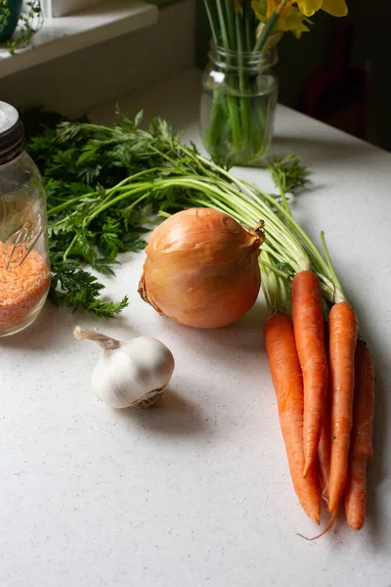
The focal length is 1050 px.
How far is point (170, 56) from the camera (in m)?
1.141
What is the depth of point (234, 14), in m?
0.926
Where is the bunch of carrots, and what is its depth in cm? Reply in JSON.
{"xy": [309, 354], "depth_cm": 72.9}
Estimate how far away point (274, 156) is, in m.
1.018
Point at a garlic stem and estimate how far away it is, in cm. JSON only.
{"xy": [96, 338], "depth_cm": 71.3}
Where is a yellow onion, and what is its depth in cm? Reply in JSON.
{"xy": [202, 268], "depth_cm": 73.9}
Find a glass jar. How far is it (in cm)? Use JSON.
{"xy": [238, 104], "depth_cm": 95.2}
